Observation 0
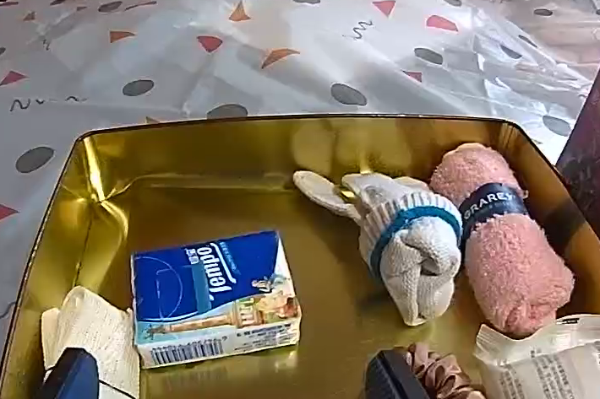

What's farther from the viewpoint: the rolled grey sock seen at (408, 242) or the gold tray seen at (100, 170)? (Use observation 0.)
the gold tray
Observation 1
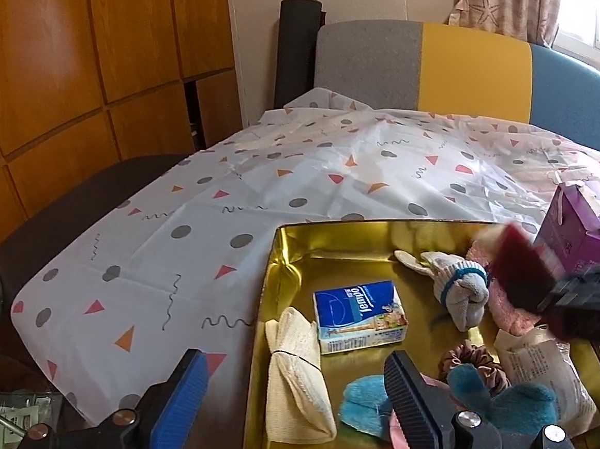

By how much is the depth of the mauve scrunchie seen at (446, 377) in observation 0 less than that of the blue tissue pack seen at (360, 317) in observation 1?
0.047 meters
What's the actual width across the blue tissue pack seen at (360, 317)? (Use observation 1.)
0.074 meters
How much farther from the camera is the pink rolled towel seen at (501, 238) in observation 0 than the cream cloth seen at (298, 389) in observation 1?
0.040 meters
